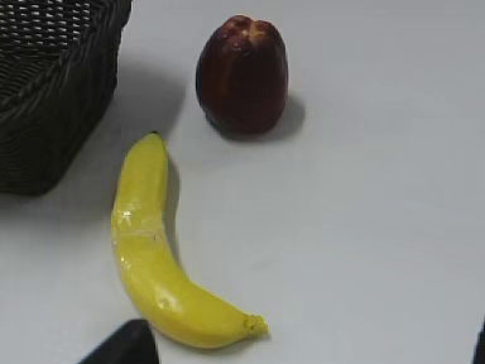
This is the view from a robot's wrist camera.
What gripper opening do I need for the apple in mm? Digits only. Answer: 69
